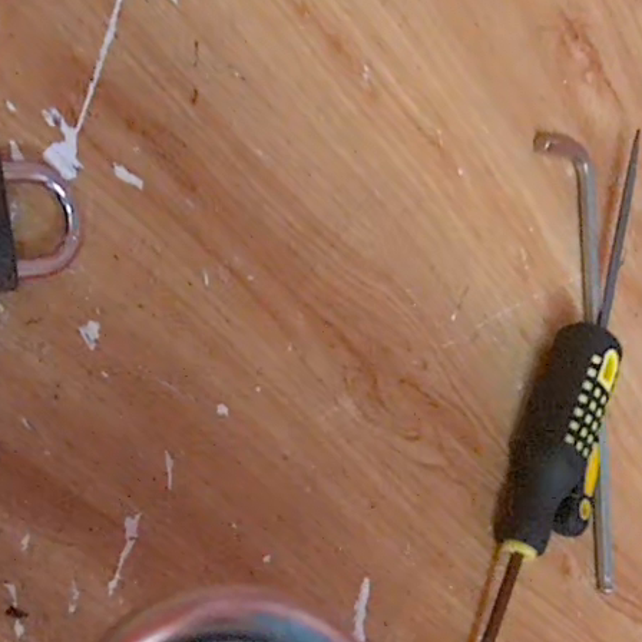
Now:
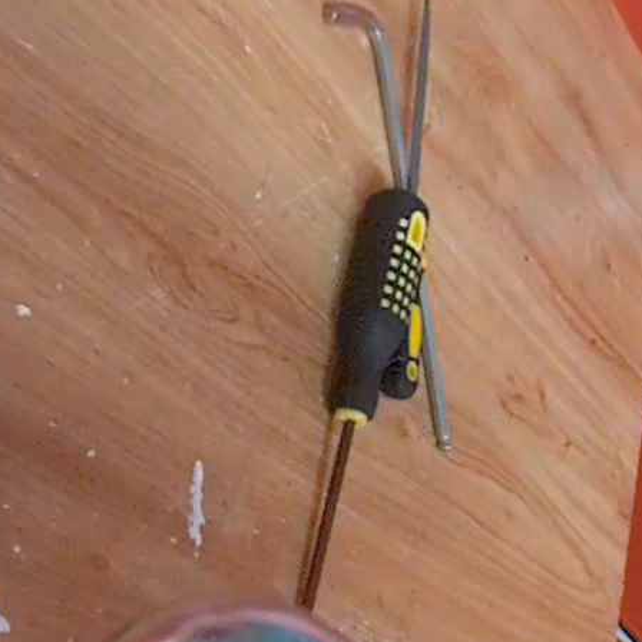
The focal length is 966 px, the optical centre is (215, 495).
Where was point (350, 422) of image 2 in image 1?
[517, 554]
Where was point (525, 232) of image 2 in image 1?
out of view
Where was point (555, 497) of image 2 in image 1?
out of view
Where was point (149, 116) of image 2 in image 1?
[362, 230]
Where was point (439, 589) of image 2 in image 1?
out of view
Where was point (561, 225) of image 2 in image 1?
out of view
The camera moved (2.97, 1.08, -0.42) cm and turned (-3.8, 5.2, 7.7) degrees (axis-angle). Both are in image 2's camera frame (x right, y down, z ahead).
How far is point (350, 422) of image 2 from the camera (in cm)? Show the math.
Match in image 1: (517, 554)
Lens distortion: small
With the camera's turn undone = (517, 554) rotated by (3.8, -5.2, -7.7) degrees = (424, 455)
Shift in x = 424 - 350 = 74 px
Pixels from centre = 424 - 215 = 209 px
Depth = (focal length * move right - pixels from centre * move ahead) / shift = (966 * 2.97 - 209 * (-0.42)) / 74 = (2869.02 - (-87.78)) / 74 = 2956.8 / 74 = 40.0 cm
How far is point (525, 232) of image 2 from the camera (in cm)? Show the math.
Match in image 1: out of view, so can't triangulate
Depth by eye ≈ 53.0 cm
